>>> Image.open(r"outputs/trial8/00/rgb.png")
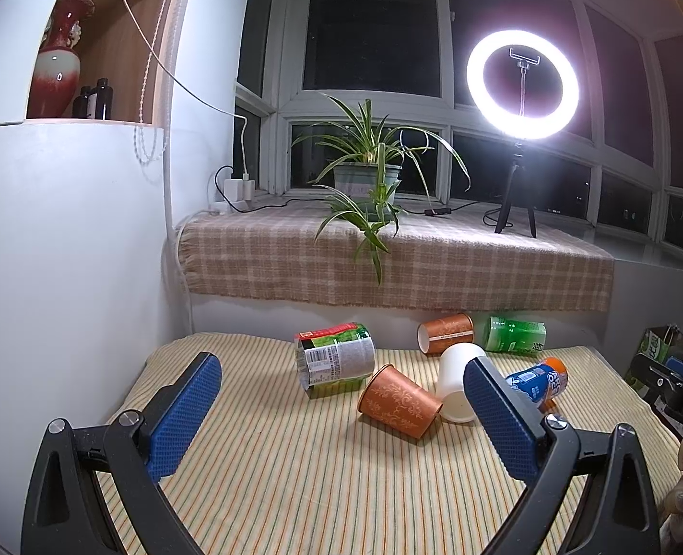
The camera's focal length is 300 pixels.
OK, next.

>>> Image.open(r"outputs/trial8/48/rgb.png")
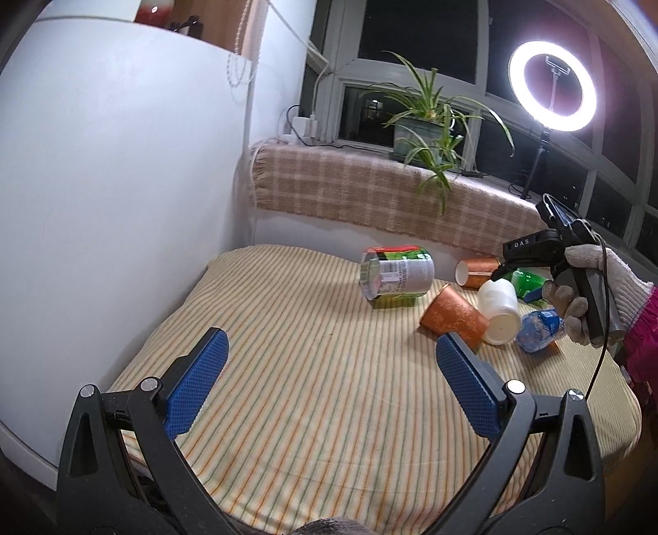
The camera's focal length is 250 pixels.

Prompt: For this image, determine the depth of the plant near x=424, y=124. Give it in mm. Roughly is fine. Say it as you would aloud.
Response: four hundred seventy-eight millimetres

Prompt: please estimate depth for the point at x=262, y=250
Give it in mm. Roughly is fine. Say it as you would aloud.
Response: four hundred eighty-eight millimetres

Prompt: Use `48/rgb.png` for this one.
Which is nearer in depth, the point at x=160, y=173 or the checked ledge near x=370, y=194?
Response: the point at x=160, y=173

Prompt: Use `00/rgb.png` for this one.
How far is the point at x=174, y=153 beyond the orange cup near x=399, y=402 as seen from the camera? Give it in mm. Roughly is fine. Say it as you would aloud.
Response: one hundred sixty-five millimetres

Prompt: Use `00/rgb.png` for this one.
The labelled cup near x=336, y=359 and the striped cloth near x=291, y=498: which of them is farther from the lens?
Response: the labelled cup

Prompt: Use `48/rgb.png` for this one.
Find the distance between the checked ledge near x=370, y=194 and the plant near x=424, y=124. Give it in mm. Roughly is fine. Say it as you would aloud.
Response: two hundred twenty-two millimetres

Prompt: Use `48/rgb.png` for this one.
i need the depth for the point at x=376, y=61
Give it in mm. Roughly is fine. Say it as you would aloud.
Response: eight hundred eighty-eight millimetres

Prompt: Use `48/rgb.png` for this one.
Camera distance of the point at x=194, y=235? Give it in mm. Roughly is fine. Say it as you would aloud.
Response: three hundred eighty-nine millimetres

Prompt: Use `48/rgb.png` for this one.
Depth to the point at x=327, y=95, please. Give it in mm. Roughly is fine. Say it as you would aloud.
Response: nine hundred eighty-three millimetres

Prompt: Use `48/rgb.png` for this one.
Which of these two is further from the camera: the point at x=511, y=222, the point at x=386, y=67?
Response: the point at x=386, y=67

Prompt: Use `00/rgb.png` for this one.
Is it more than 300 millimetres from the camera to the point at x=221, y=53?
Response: yep

